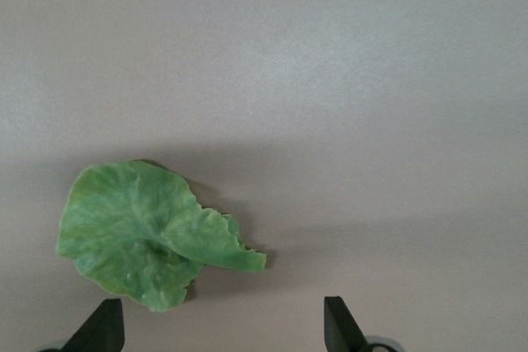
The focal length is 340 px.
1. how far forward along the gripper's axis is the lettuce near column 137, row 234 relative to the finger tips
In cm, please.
8.9 centimetres
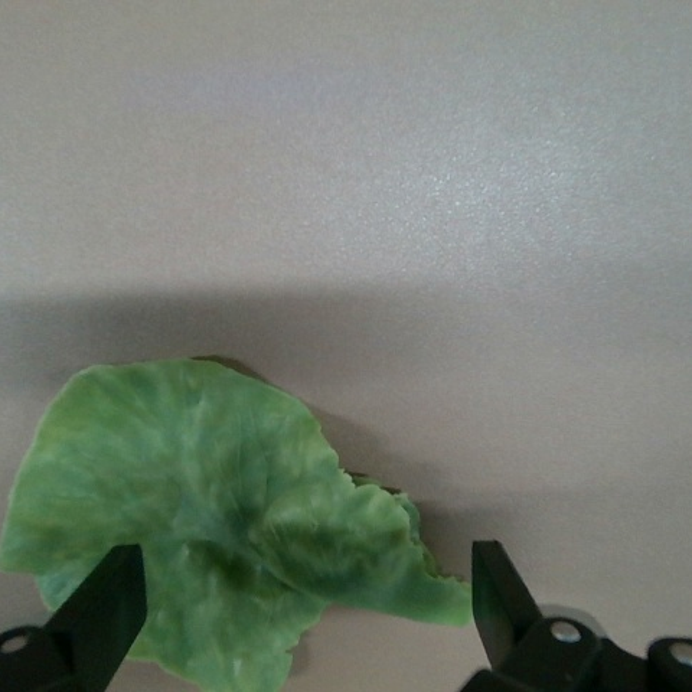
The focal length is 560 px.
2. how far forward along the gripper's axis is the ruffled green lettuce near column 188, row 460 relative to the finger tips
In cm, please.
1.4 centimetres
